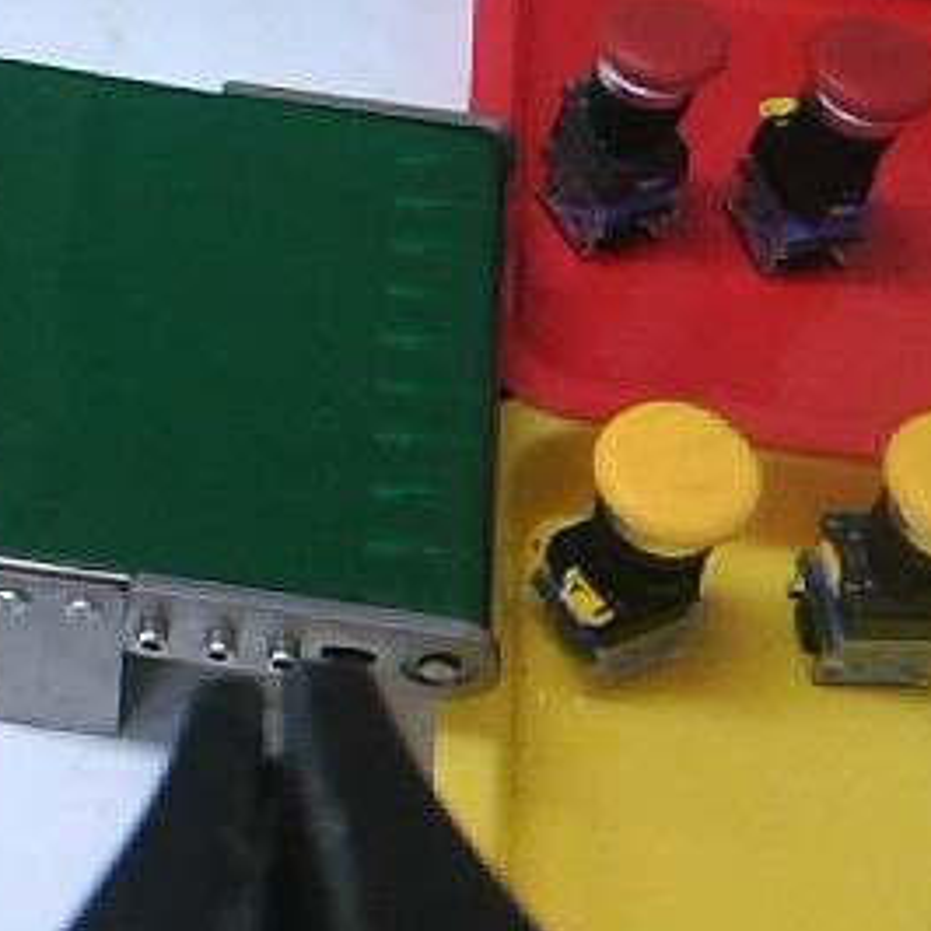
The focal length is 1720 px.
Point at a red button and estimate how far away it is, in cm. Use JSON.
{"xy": [659, 36], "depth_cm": 47.0}
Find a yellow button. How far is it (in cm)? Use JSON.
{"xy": [677, 467], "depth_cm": 38.3}
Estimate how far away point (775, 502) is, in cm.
45.2
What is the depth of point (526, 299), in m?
0.504
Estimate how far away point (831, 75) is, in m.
0.469
